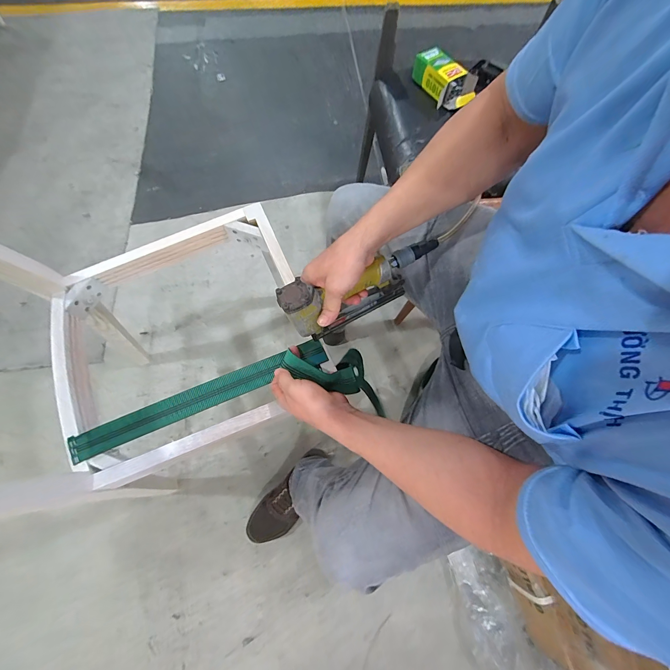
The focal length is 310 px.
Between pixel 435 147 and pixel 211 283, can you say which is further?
pixel 211 283

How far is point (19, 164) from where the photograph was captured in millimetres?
1289

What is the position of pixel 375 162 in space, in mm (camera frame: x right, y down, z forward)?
(162, -693, 1253)

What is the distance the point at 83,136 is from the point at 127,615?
188.2cm

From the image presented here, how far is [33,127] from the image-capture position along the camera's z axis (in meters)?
1.403

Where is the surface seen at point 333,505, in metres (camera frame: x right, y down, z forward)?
(-0.002, 0.233, 0.425)

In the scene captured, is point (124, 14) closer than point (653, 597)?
No

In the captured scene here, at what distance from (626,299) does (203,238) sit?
2.296 feet

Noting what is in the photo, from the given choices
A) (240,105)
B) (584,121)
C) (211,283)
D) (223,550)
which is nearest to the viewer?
(584,121)

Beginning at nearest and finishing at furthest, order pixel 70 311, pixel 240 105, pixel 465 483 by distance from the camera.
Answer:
pixel 465 483 → pixel 70 311 → pixel 240 105

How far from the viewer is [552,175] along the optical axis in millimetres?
239

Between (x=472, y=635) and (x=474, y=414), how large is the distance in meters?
0.672

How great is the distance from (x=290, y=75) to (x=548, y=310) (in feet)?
6.168

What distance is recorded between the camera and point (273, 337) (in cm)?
102.4

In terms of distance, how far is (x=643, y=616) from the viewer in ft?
0.545

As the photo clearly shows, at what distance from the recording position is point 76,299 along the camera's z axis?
62.1 cm

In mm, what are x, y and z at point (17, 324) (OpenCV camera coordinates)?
(-1048, -36, 1027)

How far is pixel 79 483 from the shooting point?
1.526ft

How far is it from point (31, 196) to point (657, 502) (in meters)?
1.891

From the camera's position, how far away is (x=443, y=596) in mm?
775

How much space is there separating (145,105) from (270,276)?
1.221 m

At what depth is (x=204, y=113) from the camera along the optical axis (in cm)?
148.8

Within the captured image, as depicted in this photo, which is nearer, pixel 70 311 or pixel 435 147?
pixel 435 147
